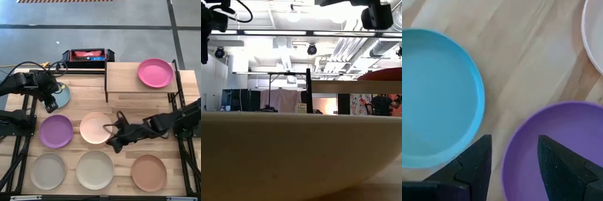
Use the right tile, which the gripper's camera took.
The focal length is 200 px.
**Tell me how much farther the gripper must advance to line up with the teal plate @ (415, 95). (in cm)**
16.8 cm ahead.

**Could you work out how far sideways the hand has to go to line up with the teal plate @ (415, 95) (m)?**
About 0.130 m to the left, I think.

